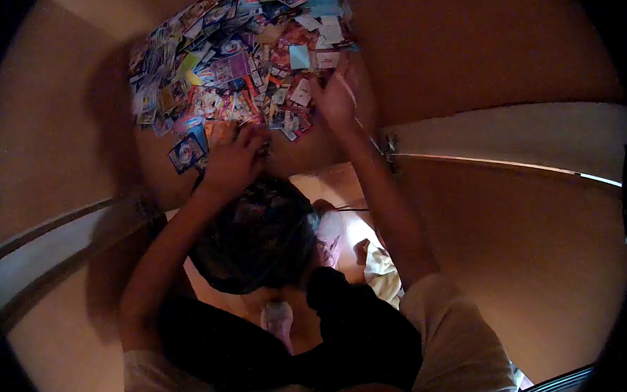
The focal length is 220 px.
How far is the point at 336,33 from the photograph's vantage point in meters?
0.402

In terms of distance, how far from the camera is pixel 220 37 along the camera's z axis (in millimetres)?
362

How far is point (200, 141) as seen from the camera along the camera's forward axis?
1.371 feet

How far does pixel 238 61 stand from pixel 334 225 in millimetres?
474

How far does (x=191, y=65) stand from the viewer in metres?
0.362

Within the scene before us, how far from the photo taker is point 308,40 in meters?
0.404

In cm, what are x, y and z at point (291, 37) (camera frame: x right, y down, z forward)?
(-4.6, -36.3, 40.0)

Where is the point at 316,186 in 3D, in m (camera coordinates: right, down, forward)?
(0.008, -0.026, 0.605)

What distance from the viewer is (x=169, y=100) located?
0.381 meters

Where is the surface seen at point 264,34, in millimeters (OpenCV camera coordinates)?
(-109, -370, 388)

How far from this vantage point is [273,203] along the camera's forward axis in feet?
1.530

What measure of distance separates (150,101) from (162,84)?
0.158 ft

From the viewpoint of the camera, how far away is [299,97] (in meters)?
0.428

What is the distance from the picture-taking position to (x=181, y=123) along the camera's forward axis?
0.402 metres
